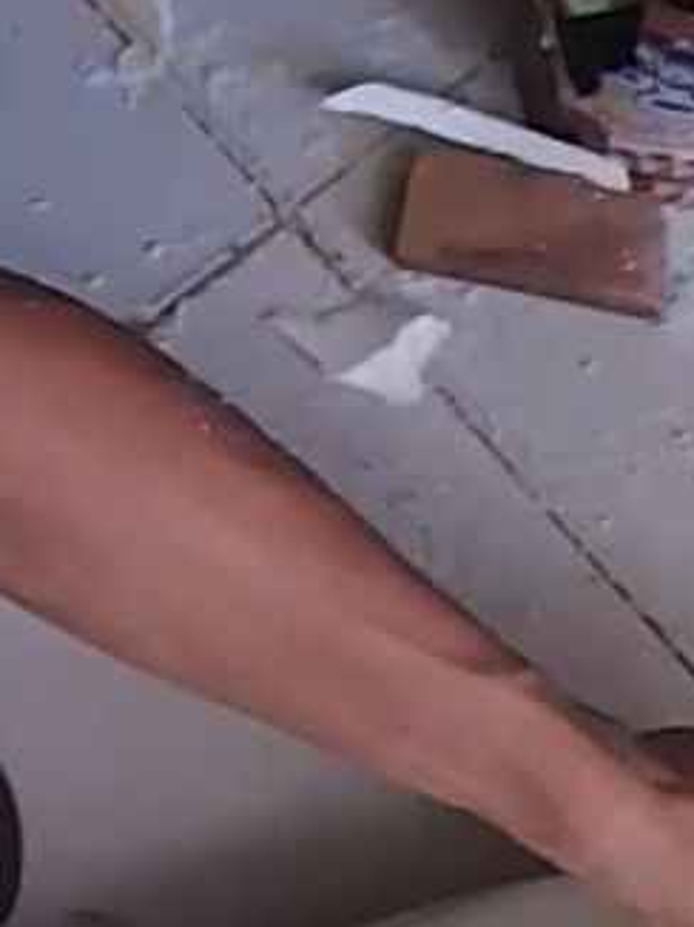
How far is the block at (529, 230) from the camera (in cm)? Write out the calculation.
Edges: (397, 204), (666, 261)
True size ≈ 11.4 cm
Size in pixels = √((666 − 397)² + (261 − 204)²) = 275 px
Focal length ≈ 1620 px
Depth = focal length × true size ÷ size in pixels = 1620 × 11.4 ÷ 275 = 67.2 cm
